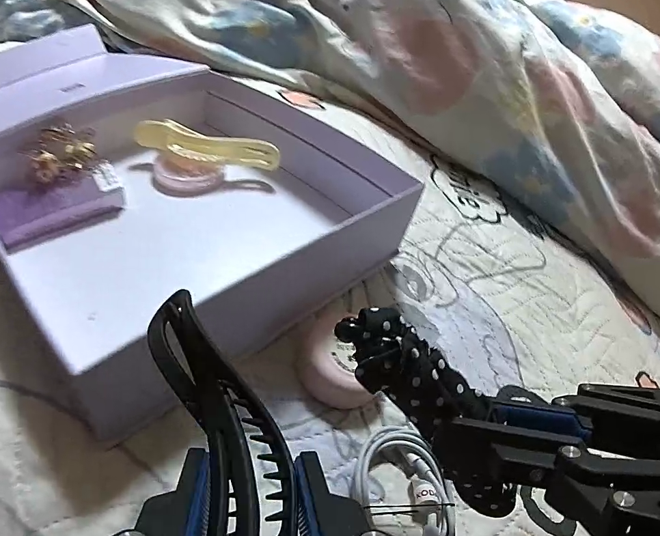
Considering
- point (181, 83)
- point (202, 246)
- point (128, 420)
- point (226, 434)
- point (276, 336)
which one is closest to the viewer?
point (226, 434)

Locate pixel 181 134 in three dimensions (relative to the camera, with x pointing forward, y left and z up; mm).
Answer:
(287, 104, 103)

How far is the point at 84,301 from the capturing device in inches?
7.81

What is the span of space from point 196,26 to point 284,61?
0.423 ft

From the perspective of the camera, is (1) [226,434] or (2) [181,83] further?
(2) [181,83]

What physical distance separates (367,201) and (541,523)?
0.759 feet

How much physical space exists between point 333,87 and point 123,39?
31.6 cm

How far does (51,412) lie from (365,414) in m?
0.155

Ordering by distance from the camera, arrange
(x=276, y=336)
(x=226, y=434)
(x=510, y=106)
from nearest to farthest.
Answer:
(x=226, y=434), (x=276, y=336), (x=510, y=106)

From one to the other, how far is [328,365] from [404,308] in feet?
0.299

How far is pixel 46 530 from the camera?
0.110 metres

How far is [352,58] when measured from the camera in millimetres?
461

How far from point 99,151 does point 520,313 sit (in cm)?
36.2

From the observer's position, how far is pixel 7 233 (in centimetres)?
20.6

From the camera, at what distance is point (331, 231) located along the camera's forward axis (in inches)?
7.68

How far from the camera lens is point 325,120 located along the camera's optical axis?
1.421ft

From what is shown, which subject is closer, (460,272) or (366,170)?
(366,170)

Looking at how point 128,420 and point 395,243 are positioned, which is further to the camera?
point 395,243

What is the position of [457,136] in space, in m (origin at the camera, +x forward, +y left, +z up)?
(0.451, -0.148, 0.153)

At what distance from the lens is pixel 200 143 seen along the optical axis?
0.289 metres

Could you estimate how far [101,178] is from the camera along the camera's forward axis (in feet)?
0.835

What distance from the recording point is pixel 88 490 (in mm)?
128

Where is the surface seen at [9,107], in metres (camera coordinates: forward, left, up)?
(0.258, 0.252, 0.153)
